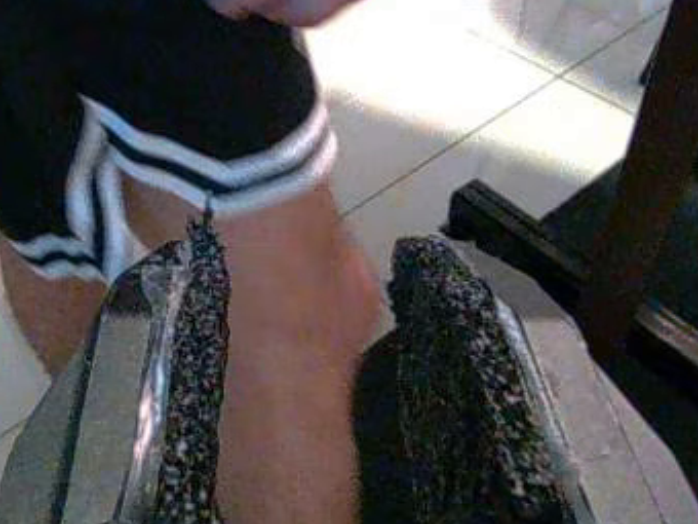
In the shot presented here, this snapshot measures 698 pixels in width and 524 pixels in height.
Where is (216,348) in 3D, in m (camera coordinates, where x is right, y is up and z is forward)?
(-0.015, -0.009, 0.092)

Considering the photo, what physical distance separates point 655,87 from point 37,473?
514 mm

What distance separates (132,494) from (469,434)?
3.3 centimetres

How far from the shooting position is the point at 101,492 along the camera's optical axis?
69mm

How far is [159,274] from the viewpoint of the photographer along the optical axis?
0.092m

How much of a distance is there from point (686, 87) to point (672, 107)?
17 mm

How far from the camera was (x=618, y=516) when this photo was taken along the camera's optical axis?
0.071 m

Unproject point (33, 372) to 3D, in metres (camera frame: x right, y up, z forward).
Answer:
(-0.373, -0.132, 0.966)

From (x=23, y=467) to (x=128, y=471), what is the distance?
0.011 meters

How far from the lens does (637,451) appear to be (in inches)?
3.01

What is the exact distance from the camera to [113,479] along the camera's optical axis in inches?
2.77

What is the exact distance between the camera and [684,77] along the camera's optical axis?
511 mm

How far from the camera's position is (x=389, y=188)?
1.143 meters

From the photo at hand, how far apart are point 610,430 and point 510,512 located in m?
0.011

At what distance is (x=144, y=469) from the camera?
0.072 metres

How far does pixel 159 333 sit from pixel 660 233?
0.561 meters

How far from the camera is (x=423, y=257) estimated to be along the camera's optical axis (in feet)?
0.339

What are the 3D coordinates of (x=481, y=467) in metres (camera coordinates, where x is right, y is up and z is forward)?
(0.012, -0.019, 0.082)
